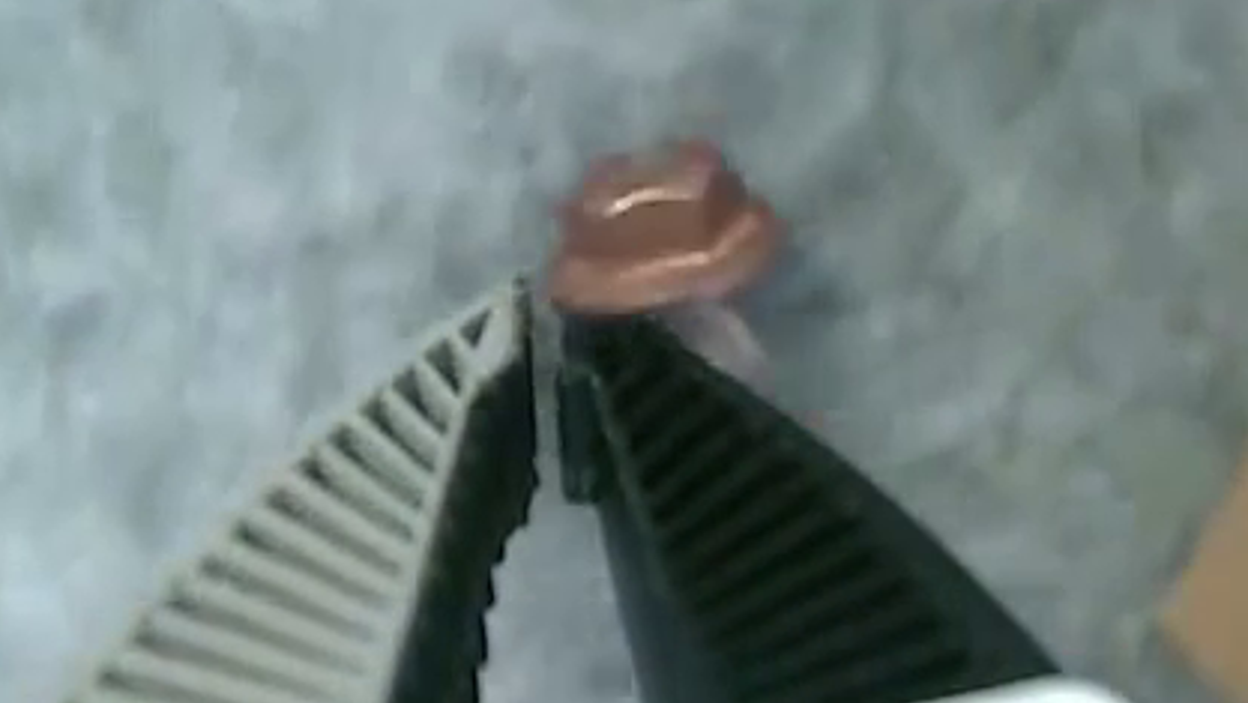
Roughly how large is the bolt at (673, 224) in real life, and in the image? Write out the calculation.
Physical span ≈ 1.8 cm
Edge pixels: (554, 249), (768, 205)
Span in the image = √((768 - 554)² + (249 - 205)²) = 218 px
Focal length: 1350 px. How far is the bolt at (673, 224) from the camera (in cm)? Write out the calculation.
Depth = focal length · physical span / span in the image = 1350 · 1.8 / 218 = 11.1 cm
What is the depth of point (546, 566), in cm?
11.8
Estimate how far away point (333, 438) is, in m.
0.101
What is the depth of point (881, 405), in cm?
11.9
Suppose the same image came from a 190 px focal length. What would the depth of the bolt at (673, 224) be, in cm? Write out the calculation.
Depth = focal length · physical span / span in the image = 190 · 1.8 / 218 = 1.6 cm
